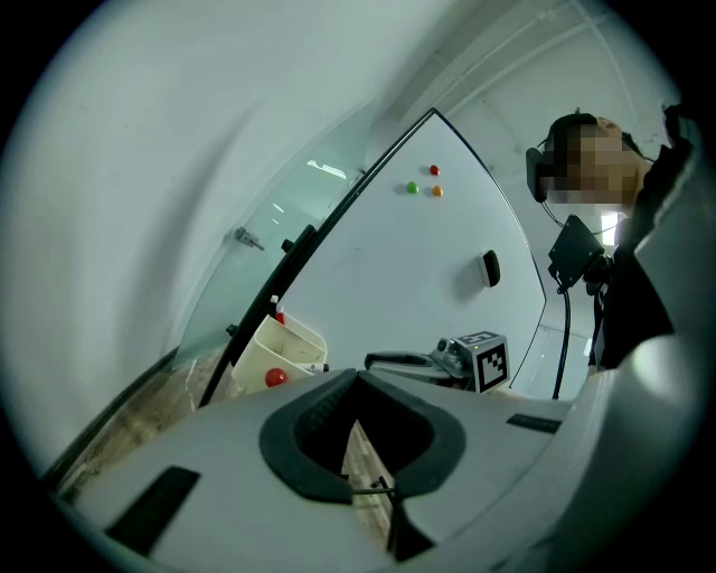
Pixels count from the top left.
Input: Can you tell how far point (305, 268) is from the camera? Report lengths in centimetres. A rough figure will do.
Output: 31 cm
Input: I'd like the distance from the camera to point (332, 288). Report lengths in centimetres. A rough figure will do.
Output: 33 cm
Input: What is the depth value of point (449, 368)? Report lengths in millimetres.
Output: 188 mm
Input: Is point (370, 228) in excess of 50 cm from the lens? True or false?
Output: false
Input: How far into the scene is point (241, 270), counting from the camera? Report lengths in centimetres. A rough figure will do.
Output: 99 cm
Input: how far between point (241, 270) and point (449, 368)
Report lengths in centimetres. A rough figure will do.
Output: 122 cm
